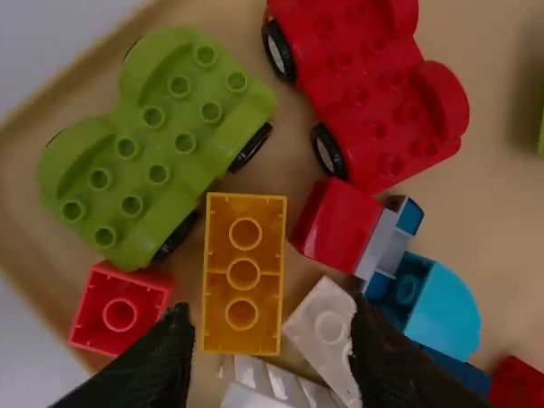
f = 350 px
Quick one: tapping the red block at 338,224 to move it farther from the yellow brick at 244,273. left or right side, as seen in the image?
left
Filling the blank in 'the red block at 338,224 is to the ___ of the pink brick at 120,308', which word makes it true, right or left?
right
If this photo were mirrored by mistake, on which side of the pink brick at 120,308 would the white brick at 326,327 appear, left or right?
left
In this photo, which edge of the yellow brick at 244,273 faces toward the white brick at 326,327: right or left?
right
